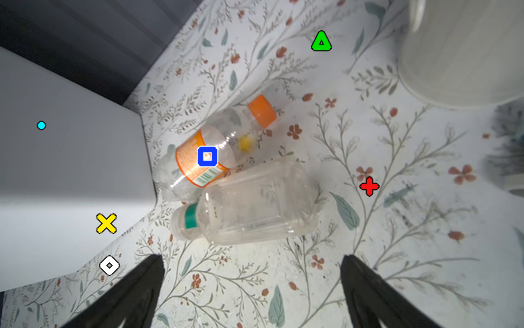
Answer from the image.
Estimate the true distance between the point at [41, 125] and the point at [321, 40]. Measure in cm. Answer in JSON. {"answer_cm": 33.5}
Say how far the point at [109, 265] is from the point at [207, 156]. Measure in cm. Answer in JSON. {"answer_cm": 29.6}
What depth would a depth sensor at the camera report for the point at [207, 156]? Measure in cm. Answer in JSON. {"answer_cm": 18.8}
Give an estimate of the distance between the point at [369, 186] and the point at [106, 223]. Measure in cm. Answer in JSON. {"answer_cm": 32.8}
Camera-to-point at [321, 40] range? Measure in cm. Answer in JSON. {"answer_cm": 21.4}
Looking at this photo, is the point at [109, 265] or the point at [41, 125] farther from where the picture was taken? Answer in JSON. {"answer": "point at [109, 265]"}
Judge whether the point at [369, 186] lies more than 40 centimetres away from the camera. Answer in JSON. {"answer": false}
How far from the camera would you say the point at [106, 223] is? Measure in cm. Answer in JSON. {"answer_cm": 25.6}
